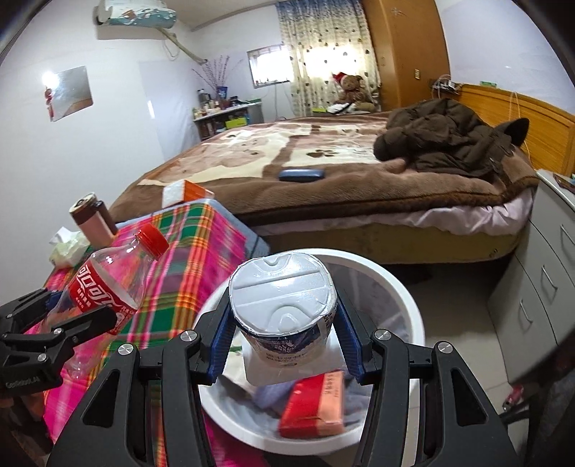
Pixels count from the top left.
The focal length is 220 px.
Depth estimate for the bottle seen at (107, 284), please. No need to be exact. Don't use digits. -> one hundred fifteen millimetres
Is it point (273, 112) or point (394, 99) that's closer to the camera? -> point (394, 99)
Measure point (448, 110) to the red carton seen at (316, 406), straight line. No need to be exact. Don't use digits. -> nine hundred forty-nine millimetres
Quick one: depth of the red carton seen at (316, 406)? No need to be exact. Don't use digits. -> one hundred sixty-four millimetres
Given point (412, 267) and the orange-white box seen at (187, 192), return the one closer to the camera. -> the orange-white box seen at (187, 192)
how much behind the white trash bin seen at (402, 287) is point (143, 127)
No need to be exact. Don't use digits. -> one thousand two hundred eighty-four millimetres
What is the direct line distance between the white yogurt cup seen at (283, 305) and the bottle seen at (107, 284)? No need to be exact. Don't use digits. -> one hundred twenty-three millimetres
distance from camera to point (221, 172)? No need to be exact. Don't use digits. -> eight hundred twenty millimetres
